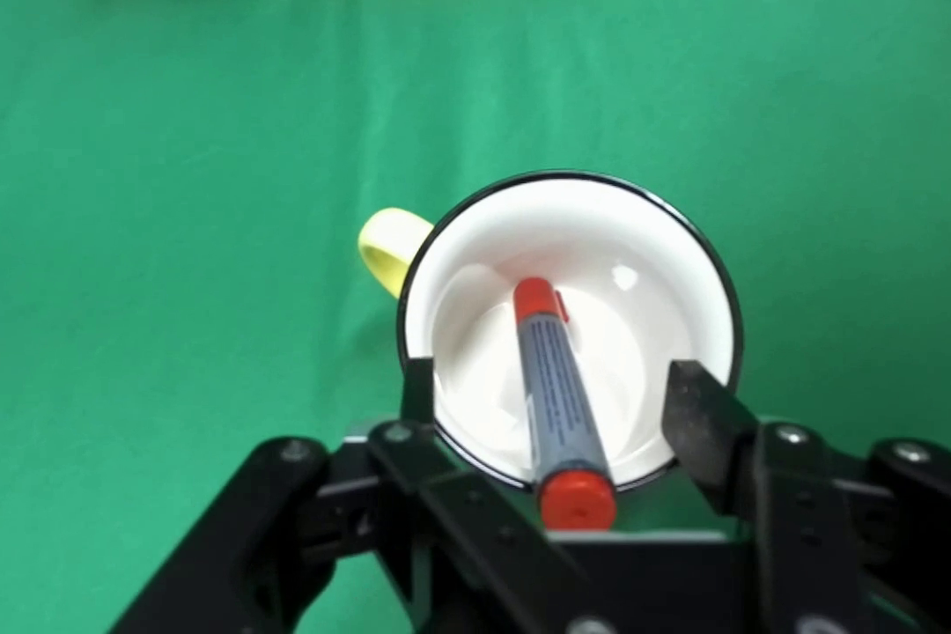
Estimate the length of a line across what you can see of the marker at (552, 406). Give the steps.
Physical size ≈ 1.6 cm
Edges: (527, 411), (588, 400)
Apparent size = √((588 − 527)² + (411 − 400)²) = 62 px
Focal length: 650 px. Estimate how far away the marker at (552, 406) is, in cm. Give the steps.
Distance = focal length × physical size / apparent size = 650 × 1.6 / 62 = 16.8 cm
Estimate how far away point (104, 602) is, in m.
0.25
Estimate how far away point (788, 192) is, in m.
0.28
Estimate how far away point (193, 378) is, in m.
0.28
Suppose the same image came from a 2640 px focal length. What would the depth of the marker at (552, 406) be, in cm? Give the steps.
Distance = focal length × physical size / apparent size = 2640 × 1.6 / 62 = 68.1 cm
